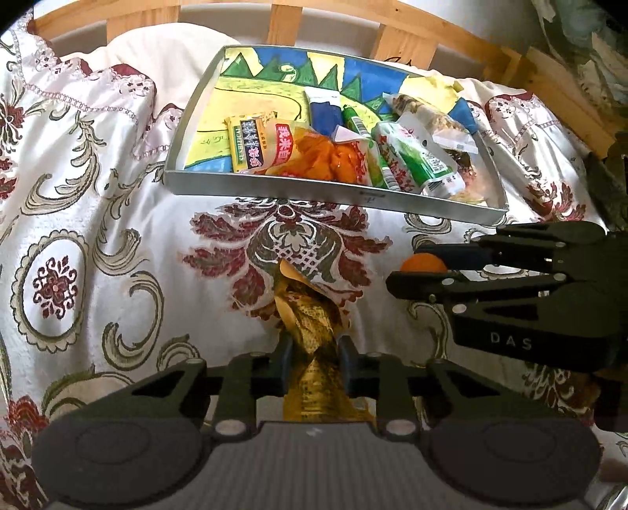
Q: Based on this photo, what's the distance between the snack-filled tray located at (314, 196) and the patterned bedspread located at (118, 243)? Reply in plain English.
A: The Euclidean distance from the snack-filled tray located at (314, 196) to the patterned bedspread located at (118, 243) measures 17.7cm.
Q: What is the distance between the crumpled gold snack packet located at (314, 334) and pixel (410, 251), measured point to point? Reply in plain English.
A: distance from the crumpled gold snack packet located at (314, 334) to pixel (410, 251) is roughly 14.1cm
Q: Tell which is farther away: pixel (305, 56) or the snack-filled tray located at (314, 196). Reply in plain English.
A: Ranking pixel (305, 56) and the snack-filled tray located at (314, 196) by depth, the farther comes out as pixel (305, 56).
